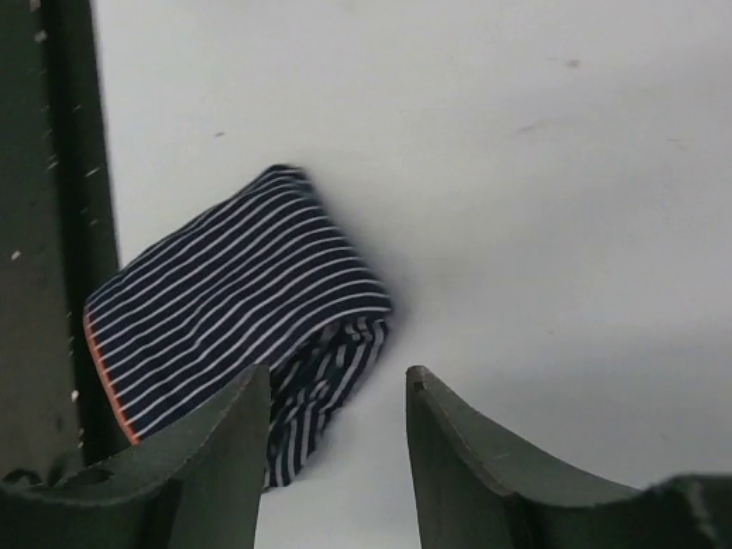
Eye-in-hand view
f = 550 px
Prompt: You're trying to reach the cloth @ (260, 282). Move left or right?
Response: Left

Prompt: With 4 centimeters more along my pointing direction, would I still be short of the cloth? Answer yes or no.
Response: Yes

